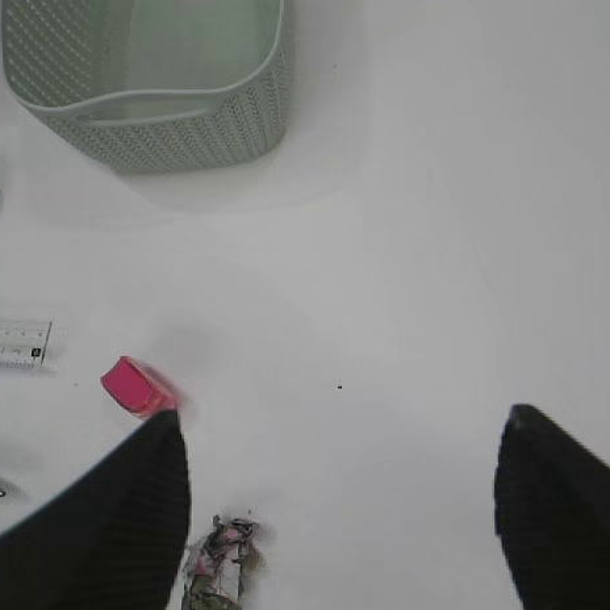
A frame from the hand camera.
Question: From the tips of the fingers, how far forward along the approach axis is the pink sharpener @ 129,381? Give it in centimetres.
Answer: 19 centimeters

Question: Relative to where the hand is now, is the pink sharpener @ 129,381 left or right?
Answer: left

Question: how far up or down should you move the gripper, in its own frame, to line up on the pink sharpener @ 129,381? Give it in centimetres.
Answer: 11 centimeters down

